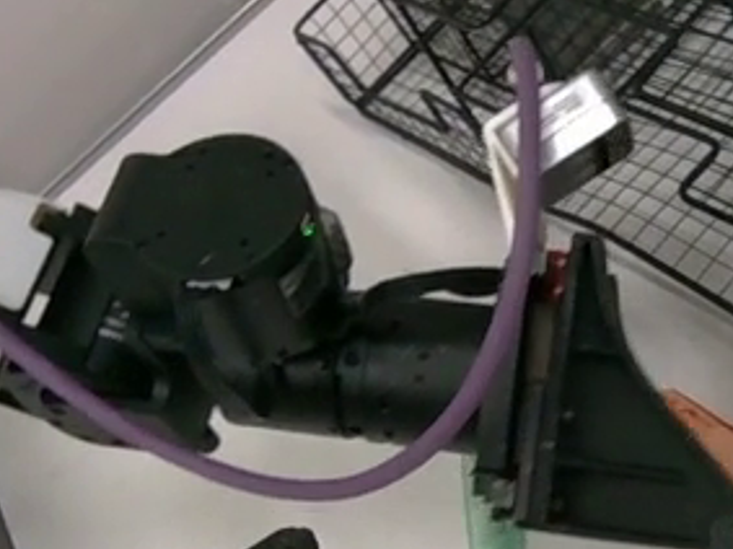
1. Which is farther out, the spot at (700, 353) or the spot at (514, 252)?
the spot at (700, 353)
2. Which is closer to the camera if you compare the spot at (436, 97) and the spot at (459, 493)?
the spot at (459, 493)
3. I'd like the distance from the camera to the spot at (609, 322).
12.9 in
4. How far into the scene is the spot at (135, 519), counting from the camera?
23.6 in
